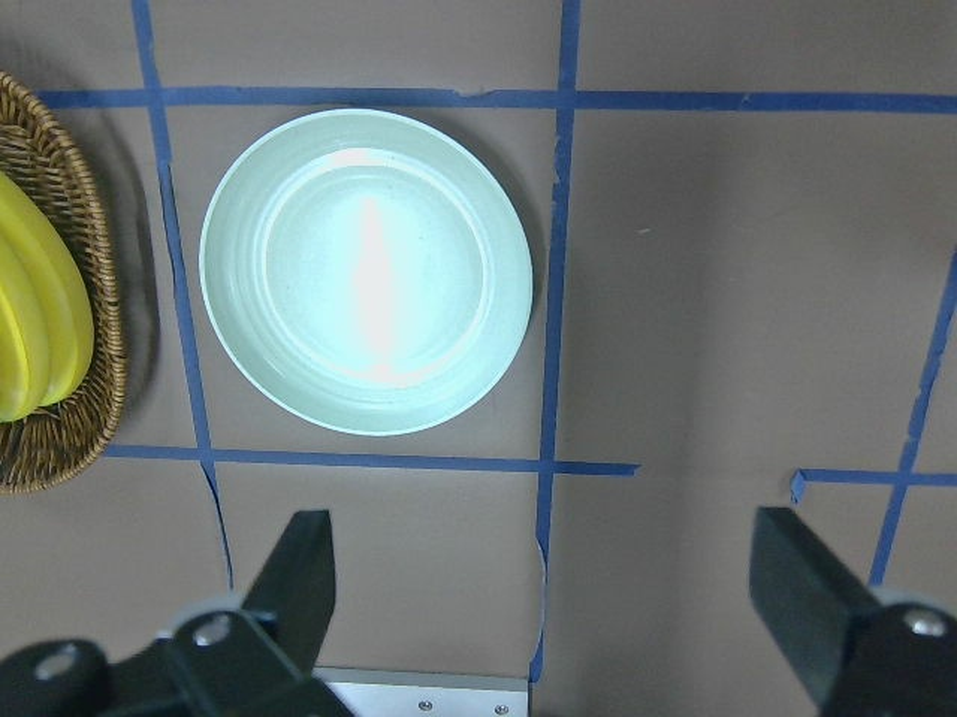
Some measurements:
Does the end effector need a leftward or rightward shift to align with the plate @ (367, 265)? I'd say left.
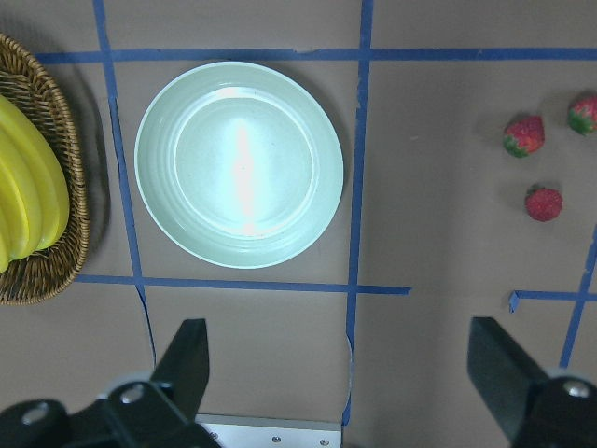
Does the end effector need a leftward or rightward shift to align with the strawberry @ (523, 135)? I'd say right.
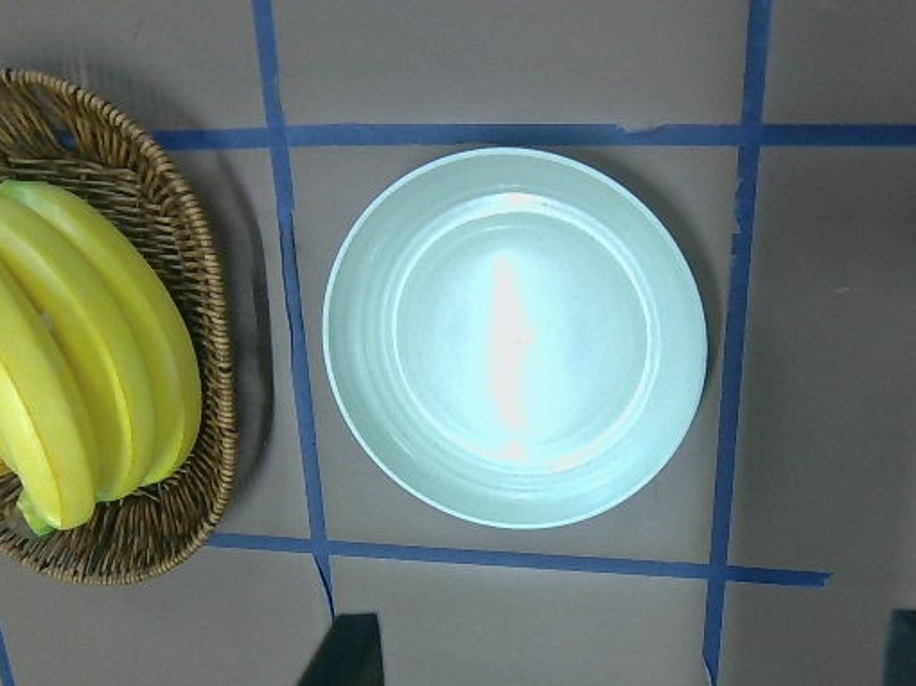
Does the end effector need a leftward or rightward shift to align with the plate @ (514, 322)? I'd say left.
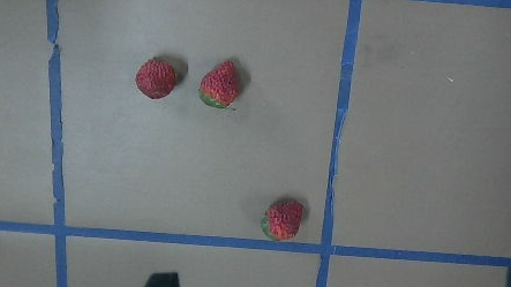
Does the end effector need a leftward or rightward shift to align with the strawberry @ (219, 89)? I'd say left.
